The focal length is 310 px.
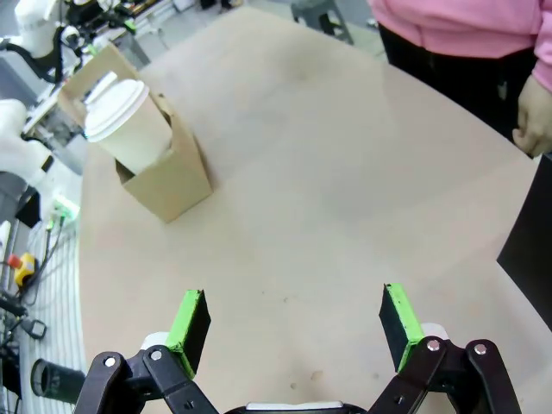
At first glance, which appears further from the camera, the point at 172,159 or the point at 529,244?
the point at 172,159

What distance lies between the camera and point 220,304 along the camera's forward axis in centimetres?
32.0

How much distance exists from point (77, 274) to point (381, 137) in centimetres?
75.6

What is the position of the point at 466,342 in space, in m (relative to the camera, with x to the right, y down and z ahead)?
(0.157, 0.107, 0.211)

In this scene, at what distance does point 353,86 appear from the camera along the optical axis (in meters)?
0.429

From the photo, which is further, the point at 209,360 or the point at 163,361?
the point at 209,360

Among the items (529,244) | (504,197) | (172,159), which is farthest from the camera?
(172,159)

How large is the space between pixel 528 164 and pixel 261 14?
2.501ft

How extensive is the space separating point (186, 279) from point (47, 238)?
27.31 inches

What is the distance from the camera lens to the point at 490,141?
0.971 feet

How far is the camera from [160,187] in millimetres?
379

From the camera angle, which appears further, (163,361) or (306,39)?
(306,39)

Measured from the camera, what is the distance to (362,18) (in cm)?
224.9

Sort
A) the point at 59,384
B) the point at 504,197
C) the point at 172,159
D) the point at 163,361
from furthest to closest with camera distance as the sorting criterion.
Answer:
the point at 59,384, the point at 172,159, the point at 504,197, the point at 163,361

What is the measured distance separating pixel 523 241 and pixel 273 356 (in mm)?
234

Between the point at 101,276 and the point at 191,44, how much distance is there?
0.710 metres

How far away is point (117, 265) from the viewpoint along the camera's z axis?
0.418 meters

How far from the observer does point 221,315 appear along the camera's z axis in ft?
1.027

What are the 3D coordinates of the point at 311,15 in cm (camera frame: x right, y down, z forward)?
(25.1, -139.3, 189.4)

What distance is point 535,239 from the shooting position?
0.166m

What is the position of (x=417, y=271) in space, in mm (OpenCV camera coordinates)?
(127, 52, 262)

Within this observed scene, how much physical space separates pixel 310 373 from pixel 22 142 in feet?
2.905

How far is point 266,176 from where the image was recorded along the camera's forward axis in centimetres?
39.4
